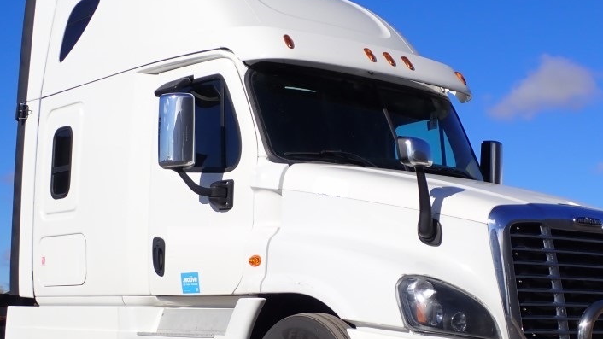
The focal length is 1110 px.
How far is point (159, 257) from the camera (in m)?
7.80
